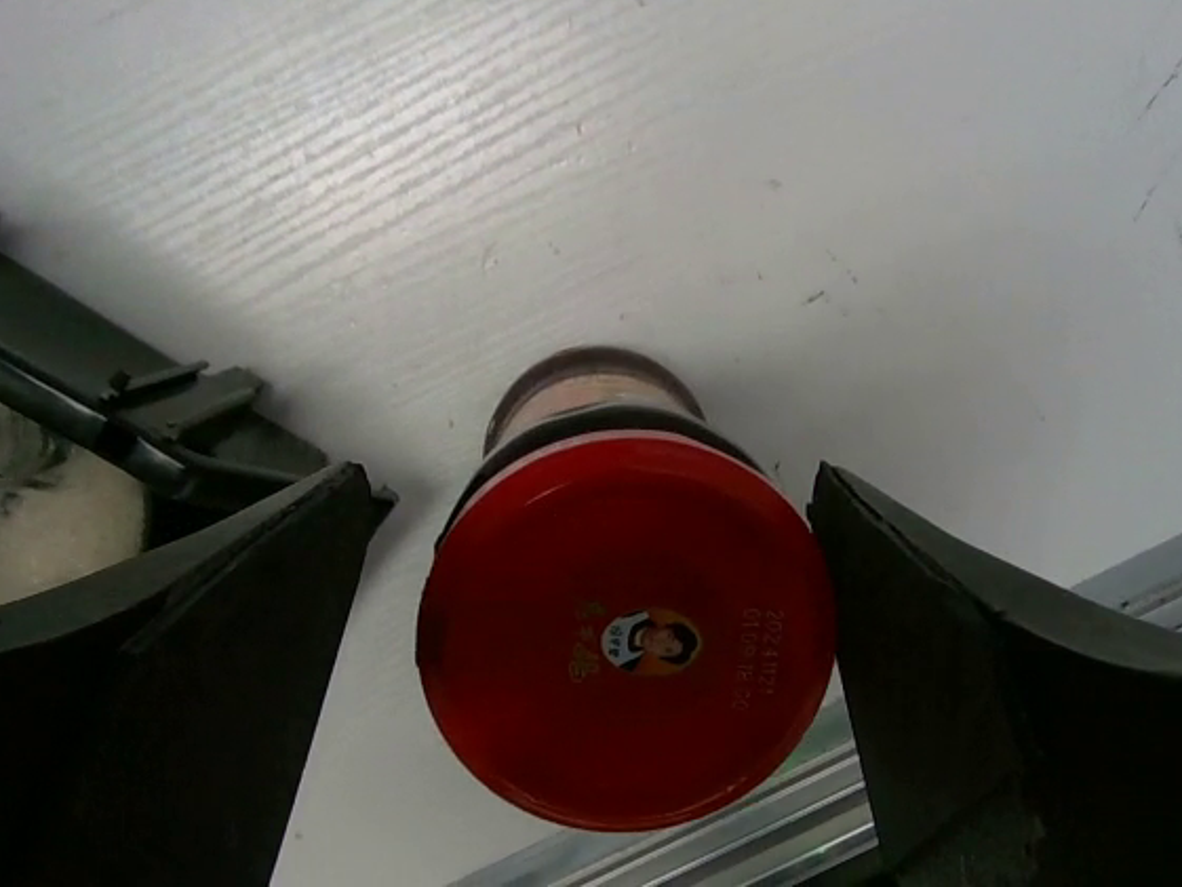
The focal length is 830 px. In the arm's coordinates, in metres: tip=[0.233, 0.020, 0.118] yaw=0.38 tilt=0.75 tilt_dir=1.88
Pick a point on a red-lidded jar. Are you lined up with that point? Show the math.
Red-lidded jar: pixel (624, 643)
Going straight down, the gripper lands at: (589, 485)
Offset right in the picture ~ 0.005 m
Offset up in the picture ~ -0.015 m
Picture right, in the arm's axes = (cos(yaw), sin(yaw)) = (cos(0.38), sin(0.38)) = (0.929, 0.371)
Picture up, in the arm's axes = (-sin(yaw), cos(yaw)) = (-0.371, 0.929)
Move = offset right * picture right + offset up * picture up = 0.005 * (0.929, 0.371) + (-0.015) * (-0.371, 0.929) = (0.010, -0.012) m
Goal = tip + move = (0.233, 0.020) + (0.010, -0.012) = (0.243, 0.008) m
Distance to move = sqrt(0.010**2 + (-0.012)**2) = 0.016 m
Lined up (within 0.02 m)? 0.016 < 0.02, so yes
